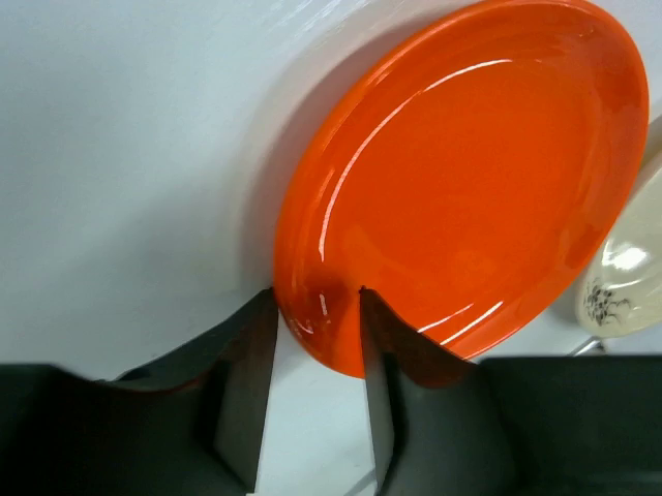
Q: Given 10 centimeters, is the point at <569, 180> nearer the camera than that? (yes/no)
A: No
Q: Which object lies further away from the lens, the orange-red plate @ <464, 176> or the point at <639, 181>?
A: The point at <639, 181>
Q: How far into the scene is the point at <98, 256>, counting from the camera?
A: About 11.7 centimeters
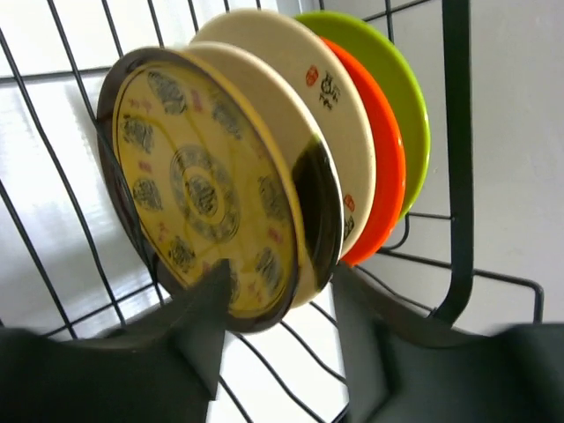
Q: Given 7 centimeters, is the point at <306, 30> nearer the camera than that? (yes/no)
A: No
Q: Which object lies further away from the lens, the point at <496, 262> or the dish rack @ <457, 159>?
A: The point at <496, 262>
Q: How far into the scene is the point at <61, 259>, counting from the camera?
A: About 20.6 centimeters
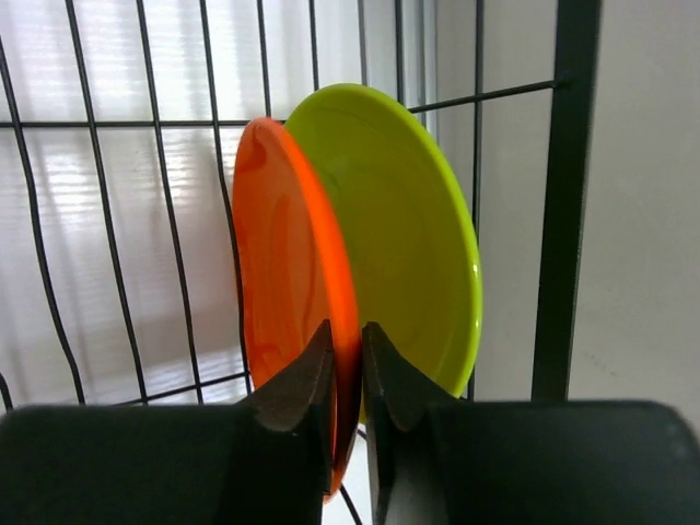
Q: Given 15 centimeters, is the orange-red plate @ <290, 296> nearer the camera than that? (yes/no)
A: No
Q: How far into the scene is the point at <48, 364>, counting from the camera?
A: About 20.6 centimeters
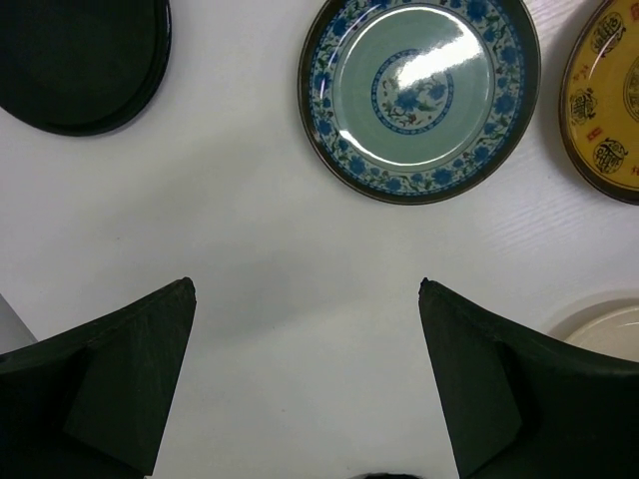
Q: Given 60 centimeters, is the blue-grey plate @ <419, 95> nearer the camera than that? (yes/no)
A: Yes
Q: How far into the scene is the point at <289, 213>, counting from the camera?
A: About 29.3 centimeters
